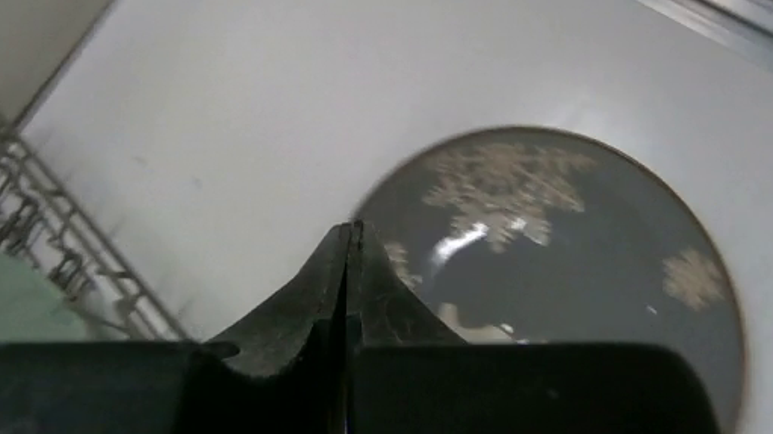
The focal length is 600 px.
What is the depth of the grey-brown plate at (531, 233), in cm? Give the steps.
True size ≈ 19.1 cm
Opposite edges: (381, 184), (740, 317)
Size in the image = √((740 − 381)² + (317 − 184)²) = 383 px
Distance from the camera = focal length × true size / size in the image = 600 × 19.1 / 383 = 29.9 cm
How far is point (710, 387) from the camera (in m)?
0.257
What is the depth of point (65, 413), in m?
0.032
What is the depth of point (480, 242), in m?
0.334
